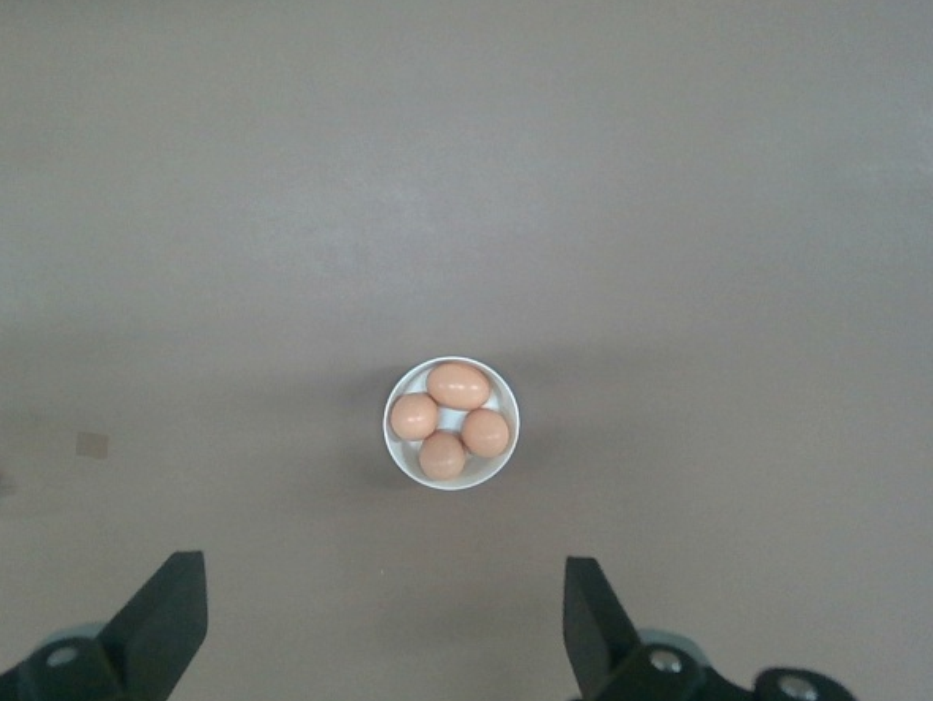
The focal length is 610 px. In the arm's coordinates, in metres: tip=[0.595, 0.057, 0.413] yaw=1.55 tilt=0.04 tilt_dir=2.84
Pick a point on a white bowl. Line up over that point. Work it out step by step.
White bowl: pixel (404, 451)
Spot straight below the gripper: (410, 380)
Error right in the image ≈ -0.007 m
Error up in the image ≈ -0.063 m
Image right, in the arm's axes = (cos(yaw), sin(yaw)) = (cos(1.55), sin(1.55)) = (0.021, 1.000)
Image up, in the arm's axes = (-sin(yaw), cos(yaw)) = (-1.000, 0.021)
Move = error right × image right + error up × image up = -0.007 × (0.021, 1.000) + (-0.063) × (-1.000, 0.021) = (0.063, -0.008) m
Target = tip + move = (0.595, 0.057) + (0.063, -0.008) = (0.658, 0.049) m
Length of the move = √(0.063² + (-0.008)²) = 0.064 m
Lined up to begin with (within 0.02 m)? 0.064 ≥ 0.02, so no
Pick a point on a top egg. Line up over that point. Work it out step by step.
Top egg: pixel (456, 385)
Spot straight below the gripper: (410, 380)
Error right in the image ≈ 0.040 m
Error up in the image ≈ -0.003 m
Image right, in the arm's axes = (cos(yaw), sin(yaw)) = (cos(1.55), sin(1.55)) = (0.021, 1.000)
Image up, in the arm's axes = (-sin(yaw), cos(yaw)) = (-1.000, 0.021)
Move = error right × image right + error up × image up = 0.040 × (0.021, 1.000) + (-0.003) × (-1.000, 0.021) = (0.004, 0.040) m
Target = tip + move = (0.595, 0.057) + (0.004, 0.040) = (0.599, 0.097) m
Length of the move = √(0.004² + 0.040²) = 0.040 m
Lined up to begin with (within 0.02 m)? 0.040 ≥ 0.02, so no
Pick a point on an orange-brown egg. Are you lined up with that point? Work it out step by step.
Orange-brown egg: pixel (443, 454)
Spot straight below the gripper: (410, 380)
Error right in the image ≈ 0.028 m
Error up in the image ≈ -0.064 m
Image right, in the arm's axes = (cos(yaw), sin(yaw)) = (cos(1.55), sin(1.55)) = (0.021, 1.000)
Image up, in the arm's axes = (-sin(yaw), cos(yaw)) = (-1.000, 0.021)
Move = error right × image right + error up × image up = 0.028 × (0.021, 1.000) + (-0.064) × (-1.000, 0.021) = (0.065, 0.027) m
Target = tip + move = (0.595, 0.057) + (0.065, 0.027) = (0.660, 0.084) m
Length of the move = √(0.065² + 0.027²) = 0.070 m
Lined up (within 0.02 m)? 0.070 ≥ 0.02, so no
